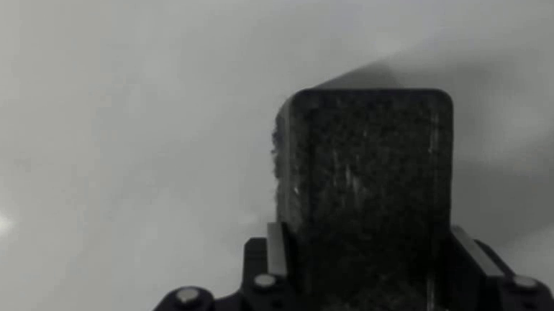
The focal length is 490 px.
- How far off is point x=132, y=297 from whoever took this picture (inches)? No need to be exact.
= 7
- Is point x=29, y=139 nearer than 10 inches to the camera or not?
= yes
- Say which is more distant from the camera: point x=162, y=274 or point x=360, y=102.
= point x=162, y=274
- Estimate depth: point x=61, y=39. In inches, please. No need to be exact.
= 6
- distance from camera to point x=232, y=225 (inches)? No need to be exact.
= 7
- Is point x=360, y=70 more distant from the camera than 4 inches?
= yes
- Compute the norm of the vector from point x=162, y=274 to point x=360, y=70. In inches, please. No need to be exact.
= 4
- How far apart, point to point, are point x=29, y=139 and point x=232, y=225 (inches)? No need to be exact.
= 3
